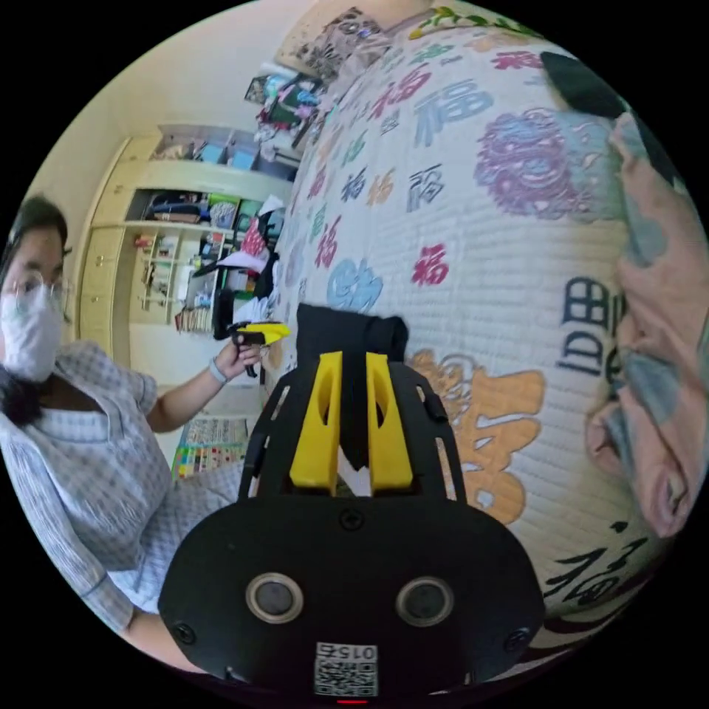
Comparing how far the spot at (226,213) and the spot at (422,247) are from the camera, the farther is the spot at (226,213).
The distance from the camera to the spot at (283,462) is 6.3 centimetres.
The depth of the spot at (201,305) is 196.8 centimetres.
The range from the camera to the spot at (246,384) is 276.9 centimetres.
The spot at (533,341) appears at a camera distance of 10.8 centimetres.
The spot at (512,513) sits 10.2 centimetres from the camera.
